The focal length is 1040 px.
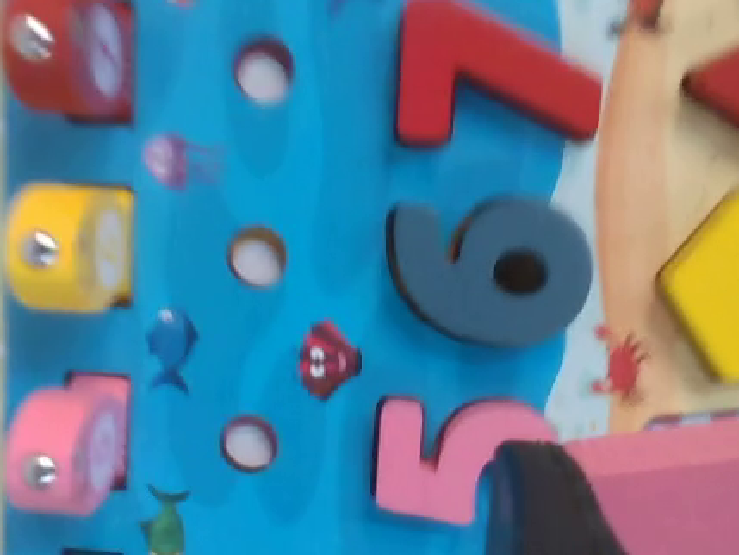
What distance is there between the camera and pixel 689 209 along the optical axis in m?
0.209

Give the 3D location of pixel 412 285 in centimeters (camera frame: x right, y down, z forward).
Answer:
(0.8, 0.2, 20.5)

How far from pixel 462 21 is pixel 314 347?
72 millimetres

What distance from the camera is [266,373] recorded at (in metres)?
0.220

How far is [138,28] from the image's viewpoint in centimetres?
21.4

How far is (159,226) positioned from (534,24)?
0.282ft

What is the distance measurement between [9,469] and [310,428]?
61 millimetres

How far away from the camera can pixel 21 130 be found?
219 mm

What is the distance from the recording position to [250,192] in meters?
0.216

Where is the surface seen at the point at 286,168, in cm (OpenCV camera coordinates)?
(-1.7, -2.2, 21.5)

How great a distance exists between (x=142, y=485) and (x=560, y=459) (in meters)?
0.139

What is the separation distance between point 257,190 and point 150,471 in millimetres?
66

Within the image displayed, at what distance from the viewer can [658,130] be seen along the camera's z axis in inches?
8.15

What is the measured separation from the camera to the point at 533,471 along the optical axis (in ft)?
0.344

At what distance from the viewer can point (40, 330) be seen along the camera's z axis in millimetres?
223

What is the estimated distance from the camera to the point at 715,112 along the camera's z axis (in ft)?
0.674

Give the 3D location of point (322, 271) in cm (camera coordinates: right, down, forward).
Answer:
(-1.0, -0.1, 21.6)
